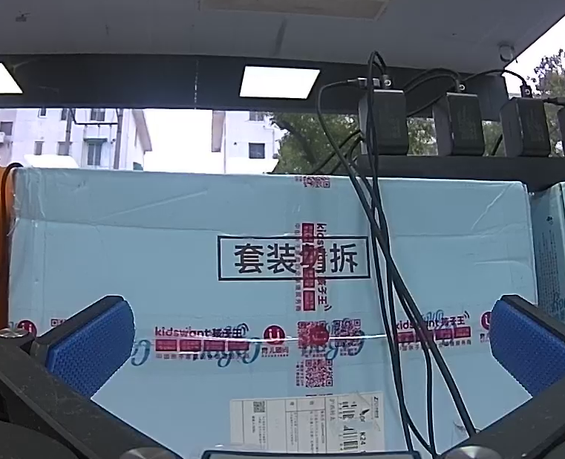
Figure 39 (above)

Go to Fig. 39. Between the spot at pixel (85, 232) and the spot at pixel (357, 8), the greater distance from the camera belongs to the spot at pixel (357, 8).
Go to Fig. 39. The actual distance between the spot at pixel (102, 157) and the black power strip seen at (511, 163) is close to 354 centimeters.
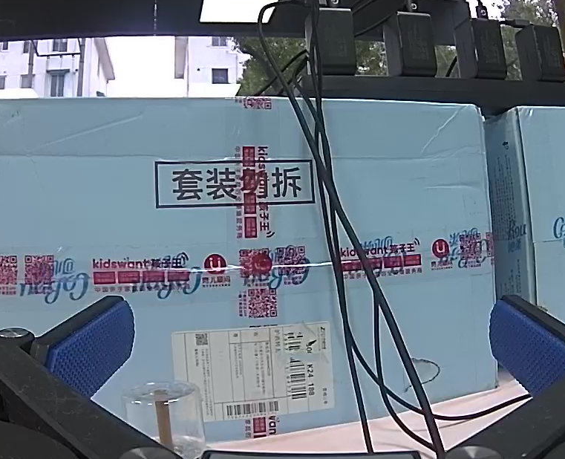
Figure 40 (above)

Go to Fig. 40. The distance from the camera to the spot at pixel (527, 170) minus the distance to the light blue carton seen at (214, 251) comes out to 8 centimeters.
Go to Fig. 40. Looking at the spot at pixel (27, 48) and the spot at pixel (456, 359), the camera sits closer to the spot at pixel (456, 359).
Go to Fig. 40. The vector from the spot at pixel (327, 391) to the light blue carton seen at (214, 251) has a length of 15 centimeters.
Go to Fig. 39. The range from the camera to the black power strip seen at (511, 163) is 54 centimeters.
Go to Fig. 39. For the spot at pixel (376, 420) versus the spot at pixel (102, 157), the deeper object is the spot at pixel (102, 157).
